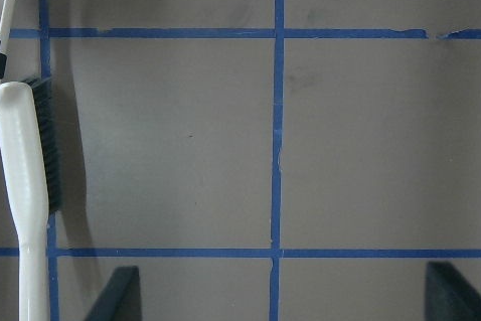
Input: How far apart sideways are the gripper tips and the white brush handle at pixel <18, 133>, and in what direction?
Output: Left by 9.0 in.
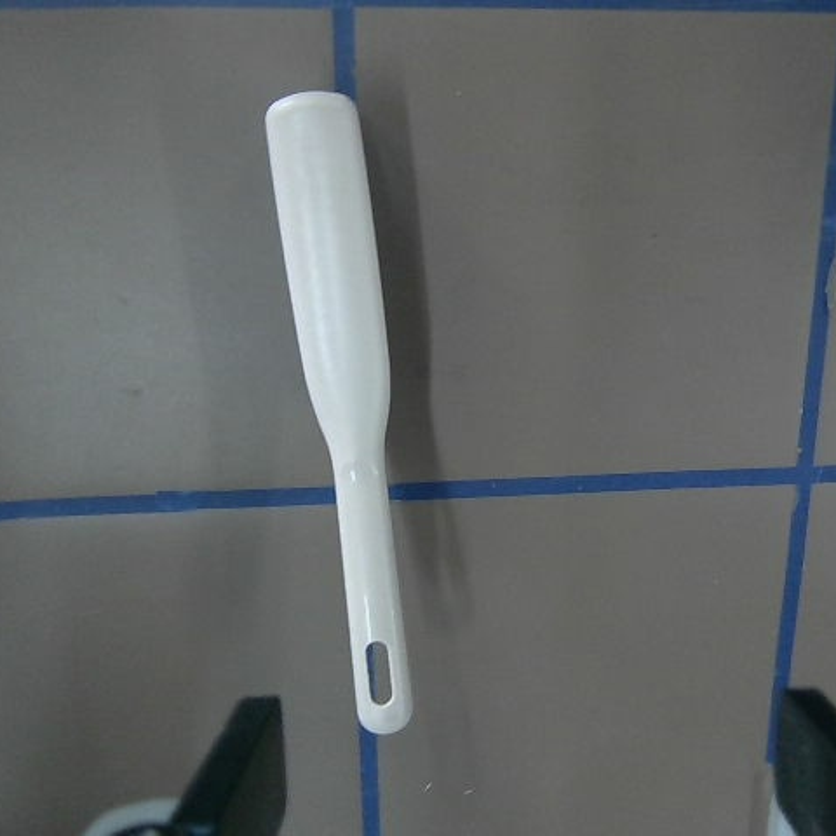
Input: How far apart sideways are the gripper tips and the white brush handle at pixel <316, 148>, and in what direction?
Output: Left by 2.9 in.
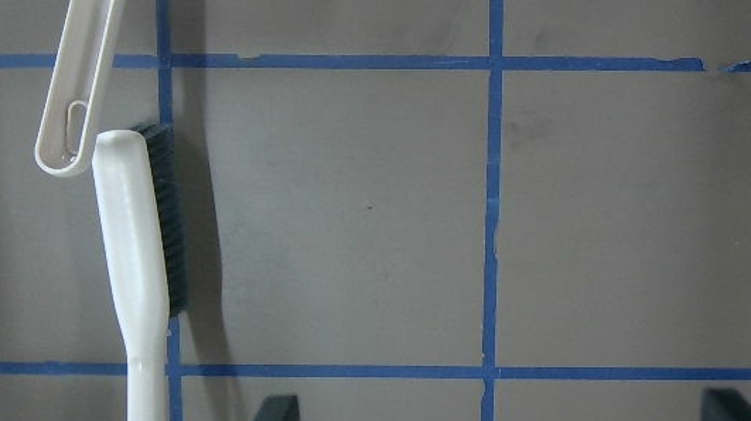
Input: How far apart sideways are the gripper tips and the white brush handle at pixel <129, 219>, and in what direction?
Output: Left by 9.0 in.
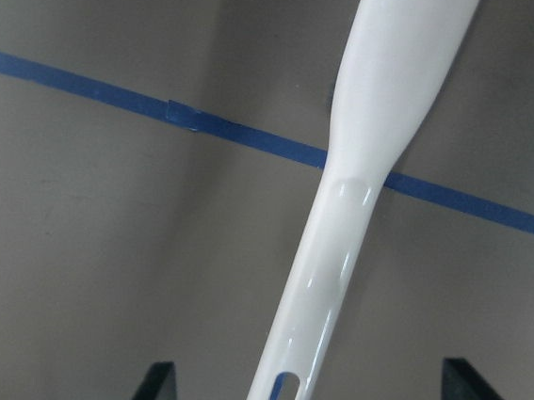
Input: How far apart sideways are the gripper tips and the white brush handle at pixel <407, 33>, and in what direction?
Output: Right by 1.3 in.
